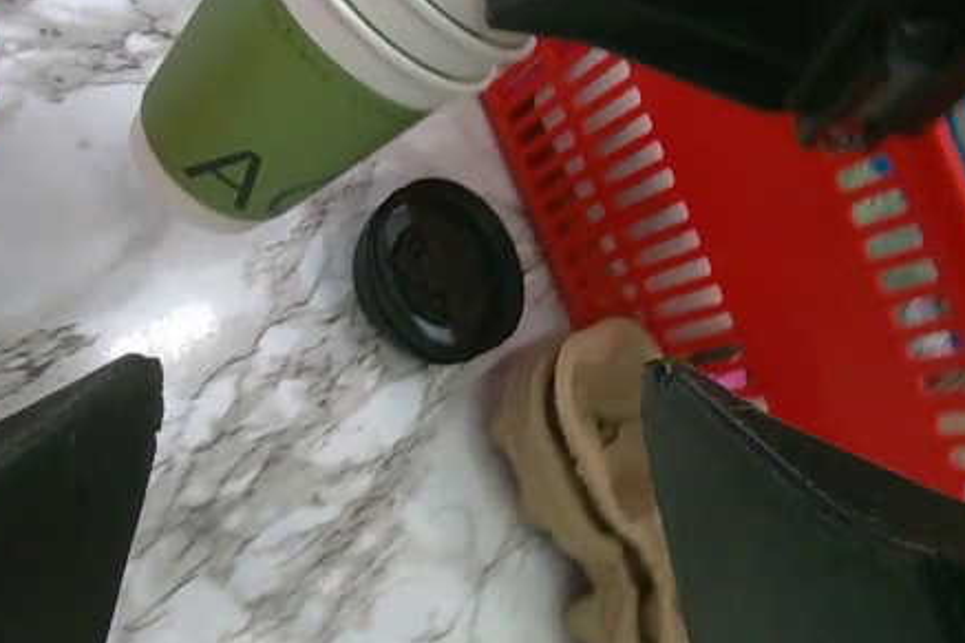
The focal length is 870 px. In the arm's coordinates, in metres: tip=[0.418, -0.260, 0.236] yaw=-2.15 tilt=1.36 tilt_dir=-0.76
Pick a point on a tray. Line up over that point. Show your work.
Tray: pixel (606, 480)
Where the gripper would land: (12, 517)
Error right in the picture ≈ 0.223 m
Error up in the picture ≈ 0.029 m
Picture right, in the arm's axes = (cos(yaw), sin(yaw)) = (cos(-2.15), sin(-2.15)) = (-0.547, -0.837)
Picture up, in the arm's axes = (-sin(yaw), cos(yaw)) = (0.837, -0.547)
Move = error right × picture right + error up × picture up = 0.223 × (-0.547, -0.837) + 0.029 × (0.837, -0.547) = (-0.098, -0.203) m
Goal = tip + move = (0.418, -0.260) + (-0.098, -0.203) = (0.320, -0.463) m
Length of the move = √((-0.098)² + (-0.203)²) = 0.225 m
Lined up already (within 0.02 m)? 0.225 ≥ 0.02, so no
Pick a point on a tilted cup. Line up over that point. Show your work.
Tilted cup: pixel (274, 82)
Where the gripper would land: (12, 517)
Error right in the picture ≈ 0.012 m
Error up in the picture ≈ 0.110 m
Picture right, in the arm's axes = (cos(yaw), sin(yaw)) = (cos(-2.15), sin(-2.15)) = (-0.547, -0.837)
Picture up, in the arm's axes = (-sin(yaw), cos(yaw)) = (0.837, -0.547)
Move = error right × picture right + error up × picture up = 0.012 × (-0.547, -0.837) + 0.110 × (0.837, -0.547) = (0.086, -0.070) m
Goal = tip + move = (0.418, -0.260) + (0.086, -0.070) = (0.504, -0.330) m
Length of the move = √(0.086² + (-0.070)²) = 0.111 m
Lined up already (within 0.02 m)? 0.111 ≥ 0.02, so no
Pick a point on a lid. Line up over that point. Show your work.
Lid: pixel (440, 270)
Where the gripper would land: (12, 517)
Error right in the picture ≈ 0.173 m
Error up in the picture ≈ 0.134 m
Picture right, in the arm's axes = (cos(yaw), sin(yaw)) = (cos(-2.15), sin(-2.15)) = (-0.547, -0.837)
Picture up, in the arm's axes = (-sin(yaw), cos(yaw)) = (0.837, -0.547)
Move = error right × picture right + error up × picture up = 0.173 × (-0.547, -0.837) + 0.134 × (0.837, -0.547) = (0.018, -0.218) m
Goal = tip + move = (0.418, -0.260) + (0.018, -0.218) = (0.436, -0.478) m
Length of the move = √(0.018² + (-0.218)²) = 0.219 m
Lined up already (within 0.02 m)? 0.219 ≥ 0.02, so no
